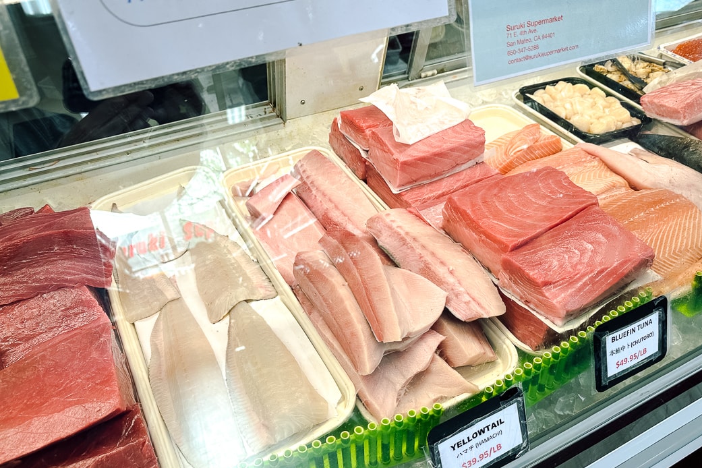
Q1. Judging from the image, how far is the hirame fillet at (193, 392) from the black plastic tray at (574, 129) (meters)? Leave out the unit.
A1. 0.772

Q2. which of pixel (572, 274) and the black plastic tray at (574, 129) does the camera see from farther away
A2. black plastic tray at (574, 129)

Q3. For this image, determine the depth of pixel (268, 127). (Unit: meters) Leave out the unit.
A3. 1.181

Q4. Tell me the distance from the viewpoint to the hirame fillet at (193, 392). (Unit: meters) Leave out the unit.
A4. 0.892

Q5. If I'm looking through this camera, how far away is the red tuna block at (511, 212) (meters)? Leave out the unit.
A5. 1.029

